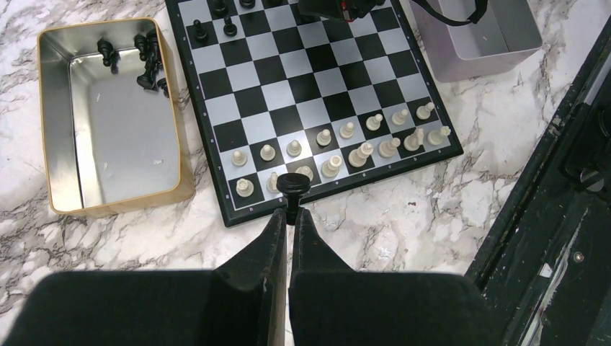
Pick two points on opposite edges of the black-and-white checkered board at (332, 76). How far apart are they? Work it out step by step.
True size ≈ 27.7 cm
Endpoints: (196, 113), (420, 54)
Size in pixels = √((420 - 196)² + (113 - 54)²) = 232 px
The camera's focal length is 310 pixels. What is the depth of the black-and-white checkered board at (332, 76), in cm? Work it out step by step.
Depth = focal length · true size / size in pixels = 310 · 27.7 / 232 = 37.0 cm
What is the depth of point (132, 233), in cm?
32.4
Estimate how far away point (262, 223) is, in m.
0.338
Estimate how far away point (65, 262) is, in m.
0.312
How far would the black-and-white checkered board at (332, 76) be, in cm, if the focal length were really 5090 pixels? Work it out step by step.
Depth = focal length · true size / size in pixels = 5090 · 27.7 / 232 = 607.7 cm
